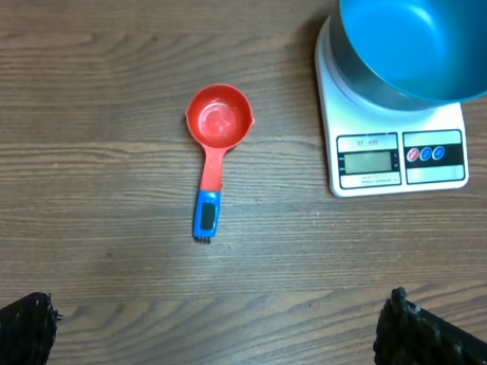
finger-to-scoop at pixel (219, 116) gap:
0.281 meters.
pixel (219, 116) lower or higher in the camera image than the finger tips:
Higher.
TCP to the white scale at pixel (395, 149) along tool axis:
0.270 meters.
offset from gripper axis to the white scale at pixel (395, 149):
0.182 meters right, then 0.046 meters down.
